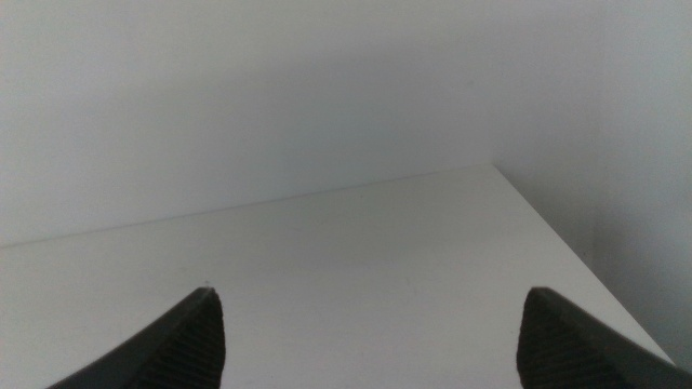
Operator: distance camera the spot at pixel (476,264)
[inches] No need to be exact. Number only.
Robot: 18
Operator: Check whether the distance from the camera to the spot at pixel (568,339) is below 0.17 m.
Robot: Yes
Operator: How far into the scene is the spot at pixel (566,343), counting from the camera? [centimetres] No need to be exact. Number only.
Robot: 10
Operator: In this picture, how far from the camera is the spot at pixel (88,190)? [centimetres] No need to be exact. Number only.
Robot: 63
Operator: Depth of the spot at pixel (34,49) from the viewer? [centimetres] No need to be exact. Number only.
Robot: 55
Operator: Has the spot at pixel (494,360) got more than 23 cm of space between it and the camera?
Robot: Yes
